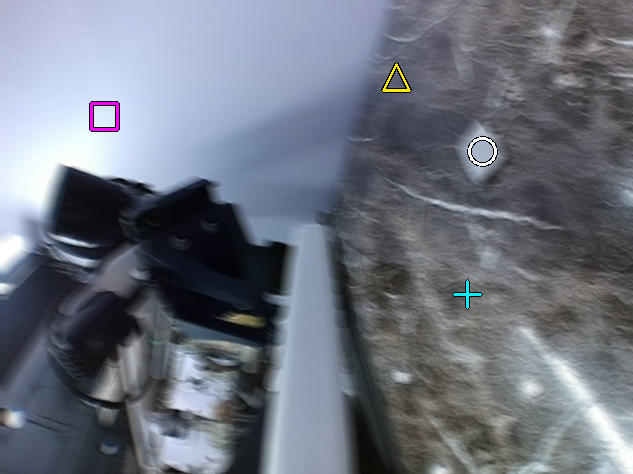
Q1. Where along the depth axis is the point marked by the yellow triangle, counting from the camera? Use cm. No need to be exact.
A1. 46

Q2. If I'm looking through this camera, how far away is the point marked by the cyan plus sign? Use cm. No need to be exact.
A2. 24

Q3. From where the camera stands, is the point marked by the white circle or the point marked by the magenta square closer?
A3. point marked by the white circle

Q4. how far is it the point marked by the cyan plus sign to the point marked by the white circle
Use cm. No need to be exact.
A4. 11

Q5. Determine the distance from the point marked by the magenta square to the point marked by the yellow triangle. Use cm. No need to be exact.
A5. 60

